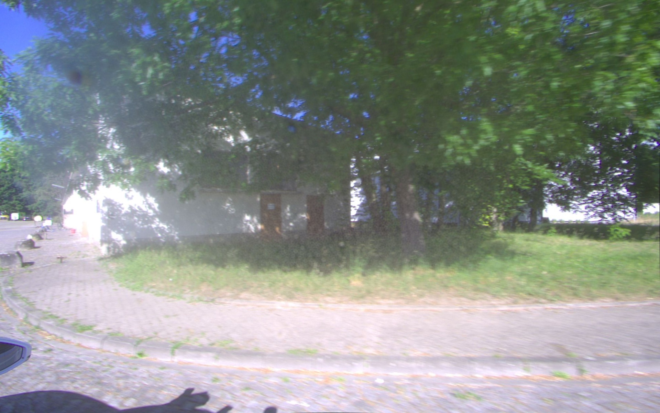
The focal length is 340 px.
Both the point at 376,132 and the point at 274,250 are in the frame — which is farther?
the point at 274,250

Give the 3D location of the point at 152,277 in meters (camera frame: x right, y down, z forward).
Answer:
(-3.45, 1.21, 6.53)

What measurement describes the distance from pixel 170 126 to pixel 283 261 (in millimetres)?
3591

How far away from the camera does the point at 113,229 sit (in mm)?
10074

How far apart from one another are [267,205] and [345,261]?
21.5 feet

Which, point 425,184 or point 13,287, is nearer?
point 13,287

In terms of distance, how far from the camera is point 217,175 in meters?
6.28

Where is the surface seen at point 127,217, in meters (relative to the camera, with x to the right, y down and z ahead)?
(-6.18, 0.13, 10.30)

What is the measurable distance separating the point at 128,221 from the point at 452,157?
9903 millimetres

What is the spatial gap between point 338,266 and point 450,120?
4.09m

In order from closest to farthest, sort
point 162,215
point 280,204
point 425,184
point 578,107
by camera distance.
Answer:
point 578,107
point 162,215
point 425,184
point 280,204

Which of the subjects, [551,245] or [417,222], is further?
[551,245]

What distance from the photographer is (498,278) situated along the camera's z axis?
6023mm

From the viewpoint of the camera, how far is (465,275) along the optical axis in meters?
6.01

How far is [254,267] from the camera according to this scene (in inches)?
279

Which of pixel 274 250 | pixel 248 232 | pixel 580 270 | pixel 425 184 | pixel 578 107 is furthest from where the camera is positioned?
pixel 248 232

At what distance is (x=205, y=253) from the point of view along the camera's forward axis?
7.91 meters

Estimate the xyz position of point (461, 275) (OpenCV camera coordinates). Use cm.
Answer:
(243, 112, 629)

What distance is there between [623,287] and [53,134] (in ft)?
32.2

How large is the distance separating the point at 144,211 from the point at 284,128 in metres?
7.74

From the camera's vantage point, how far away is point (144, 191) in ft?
34.8

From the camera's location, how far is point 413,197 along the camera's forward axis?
7.06m

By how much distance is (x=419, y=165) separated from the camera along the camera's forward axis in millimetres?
4651
